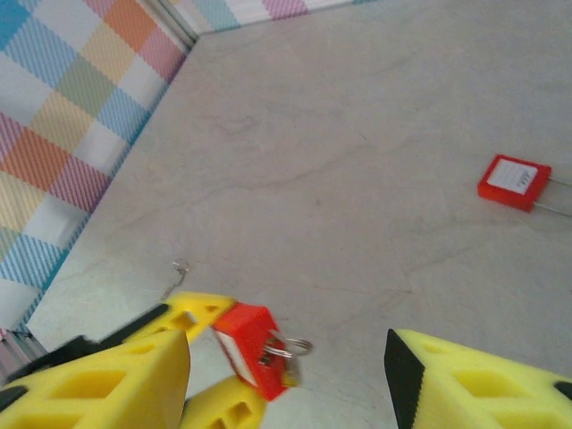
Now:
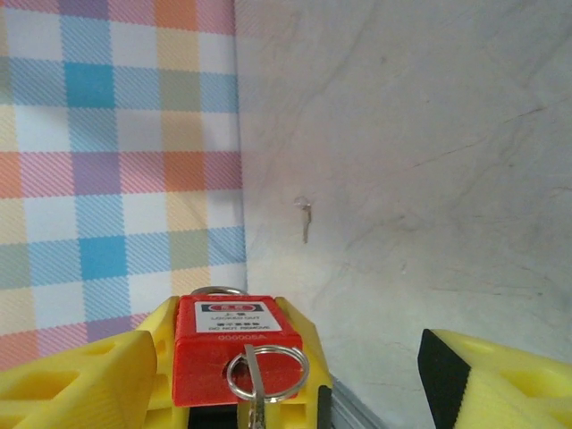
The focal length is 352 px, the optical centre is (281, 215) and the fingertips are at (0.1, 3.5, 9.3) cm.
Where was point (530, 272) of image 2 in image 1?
[374, 391]
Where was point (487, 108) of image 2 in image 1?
[380, 275]
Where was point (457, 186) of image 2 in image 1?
[342, 314]
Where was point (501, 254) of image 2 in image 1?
[357, 372]
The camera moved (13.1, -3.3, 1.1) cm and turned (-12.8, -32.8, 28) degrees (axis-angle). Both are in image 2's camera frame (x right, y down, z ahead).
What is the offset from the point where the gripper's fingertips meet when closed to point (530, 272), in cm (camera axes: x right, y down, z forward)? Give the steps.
Same point in image 1: (374, 391)
Lens distortion: small
Corrected for the turn = (374, 391) rotated by (12.8, 32.8, -28) degrees = (734, 214)
Parallax in x = 734 − 530 = 204 px
Pixels from centre = 734 − 281 = 453 px
Depth = (focal length × move right − pixels from centre × move ahead) ÷ parallax = (352 × 13.1 − 453 × 1.1) ÷ 204 = (4611.2 − 498.3) ÷ 204 = 4112.9 ÷ 204 = 20.2 cm
Right of the camera ≈ 14.5 cm
Down from the camera ≈ 3.3 cm
From the fingertips = (right, down, depth) − fingertips = (14.5, 3.3, 20.2) − (0.1, 3.5, 9.3) = (14.4, -0.2, 10.9) cm
If I closed now, would that point be between the fingertips? no
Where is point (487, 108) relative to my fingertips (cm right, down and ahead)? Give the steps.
Same point in image 1: (380, 275)
Lens distortion: small
Corrected for the turn = (380, 275) rotated by (12.8, 32.8, -28) degrees = (676, 61)
Parallax in x = 676 − 487 = 189 px
Pixels from centre = 676 − 281 = 395 px
Depth = (focal length × move right − pixels from centre × move ahead) ÷ parallax = (352 × 13.1 − 395 × 1.1) ÷ 189 = (4611.2 − 434.5) ÷ 189 = 4176.7 ÷ 189 = 22.1 cm
Right of the camera ≈ 13.1 cm
Down from the camera ≈ -6.8 cm
From the fingertips = (right, down, depth) − fingertips = (13.1, -6.8, 22.1) − (0.1, 3.5, 9.3) = (13.0, -10.3, 12.8) cm
If I closed now, would that point be between the fingertips? no
